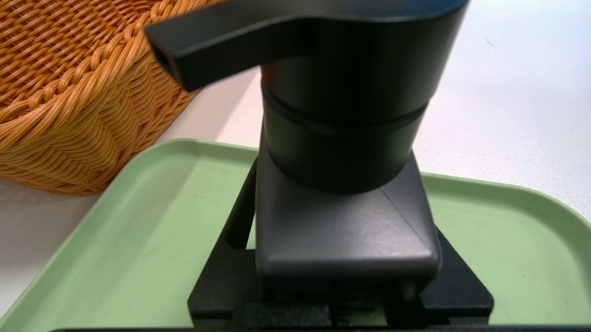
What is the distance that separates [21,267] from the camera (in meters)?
0.171

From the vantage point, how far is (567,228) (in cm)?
15.0

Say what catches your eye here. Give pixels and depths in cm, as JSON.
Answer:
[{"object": "bottle", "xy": [346, 221], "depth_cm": 6.8}]

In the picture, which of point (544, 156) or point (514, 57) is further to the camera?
point (514, 57)

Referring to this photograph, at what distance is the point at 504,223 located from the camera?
0.160 m

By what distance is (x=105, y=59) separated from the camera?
0.456 feet

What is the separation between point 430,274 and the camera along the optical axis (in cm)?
6.5

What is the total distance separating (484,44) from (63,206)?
370mm

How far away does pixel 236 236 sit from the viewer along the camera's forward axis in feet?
0.299

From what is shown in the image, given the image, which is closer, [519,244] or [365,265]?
[365,265]

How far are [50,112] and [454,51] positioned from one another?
30.3 centimetres

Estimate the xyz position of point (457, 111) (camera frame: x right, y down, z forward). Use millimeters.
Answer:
(122, -43, 223)

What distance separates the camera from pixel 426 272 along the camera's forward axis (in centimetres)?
6.4

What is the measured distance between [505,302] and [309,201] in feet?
0.416

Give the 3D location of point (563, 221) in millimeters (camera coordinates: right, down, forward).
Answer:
(138, 28, 151)

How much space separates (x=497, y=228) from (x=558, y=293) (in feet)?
0.119

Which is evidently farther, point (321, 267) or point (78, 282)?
point (78, 282)

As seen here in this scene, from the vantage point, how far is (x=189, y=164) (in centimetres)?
20.7
